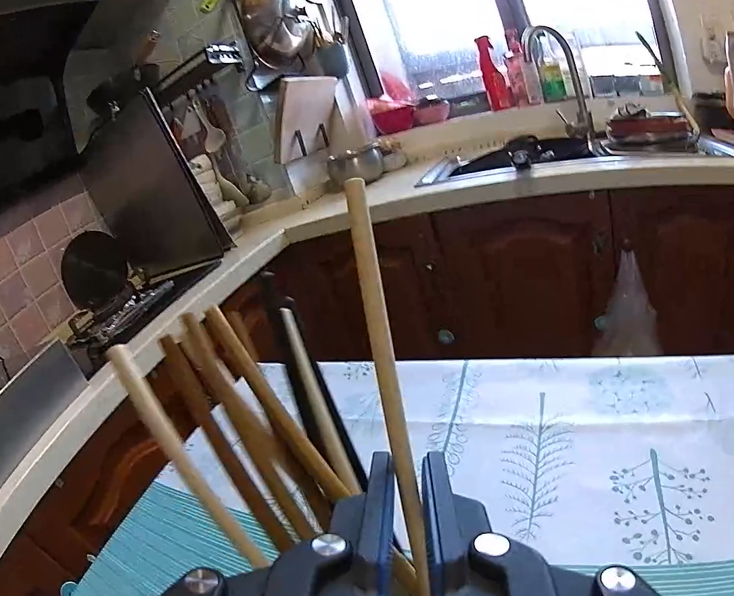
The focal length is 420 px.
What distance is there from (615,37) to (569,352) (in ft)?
3.51

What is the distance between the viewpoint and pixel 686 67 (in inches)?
32.91

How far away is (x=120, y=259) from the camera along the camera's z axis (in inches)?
41.73

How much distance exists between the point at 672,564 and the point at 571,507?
9.2 centimetres

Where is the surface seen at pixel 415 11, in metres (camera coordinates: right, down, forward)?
(0.139, -1.038, 1.221)

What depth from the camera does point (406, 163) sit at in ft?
4.23

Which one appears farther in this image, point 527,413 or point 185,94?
point 185,94

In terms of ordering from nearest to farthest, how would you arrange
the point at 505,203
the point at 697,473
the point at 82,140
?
the point at 697,473, the point at 505,203, the point at 82,140

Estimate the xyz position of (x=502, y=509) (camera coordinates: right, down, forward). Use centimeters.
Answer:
(10.1, 15.7, 26.9)

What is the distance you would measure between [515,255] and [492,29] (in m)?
0.91

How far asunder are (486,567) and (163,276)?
110.7 centimetres

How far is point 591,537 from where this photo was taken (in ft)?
0.72

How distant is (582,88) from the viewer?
0.99 m

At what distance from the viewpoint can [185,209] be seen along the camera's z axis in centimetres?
88.0

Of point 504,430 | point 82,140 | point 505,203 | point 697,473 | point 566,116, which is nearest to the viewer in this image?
point 697,473

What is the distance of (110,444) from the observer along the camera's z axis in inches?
19.52

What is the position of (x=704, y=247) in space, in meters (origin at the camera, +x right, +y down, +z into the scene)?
(0.675, -0.132, 0.633)

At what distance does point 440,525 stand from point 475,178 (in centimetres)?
83.0

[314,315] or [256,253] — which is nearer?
[256,253]

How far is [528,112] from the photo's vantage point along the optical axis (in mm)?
1120

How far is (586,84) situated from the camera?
102.5cm

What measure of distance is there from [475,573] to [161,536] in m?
0.41

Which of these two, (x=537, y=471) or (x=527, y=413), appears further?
(x=527, y=413)
